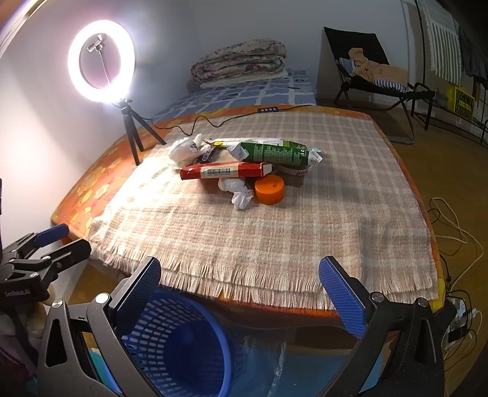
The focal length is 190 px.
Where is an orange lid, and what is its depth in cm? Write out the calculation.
Position in the image: (270, 190)
Edges: (253, 189), (284, 189)
Size in pixels = 284 − 253 = 31 px
True size ≈ 4.7 cm
Distance from the camera = focal length × true size / size in pixels = 190 × 4.7 / 31 = 28.8 cm
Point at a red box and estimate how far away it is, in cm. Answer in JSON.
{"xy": [226, 171], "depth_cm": 29.0}
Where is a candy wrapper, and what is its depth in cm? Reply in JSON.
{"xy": [207, 156], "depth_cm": 40.2}
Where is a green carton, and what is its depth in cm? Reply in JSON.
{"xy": [274, 153], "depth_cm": 27.3}
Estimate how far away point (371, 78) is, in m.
0.840
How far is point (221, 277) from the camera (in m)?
0.224
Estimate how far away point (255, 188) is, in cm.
28.6
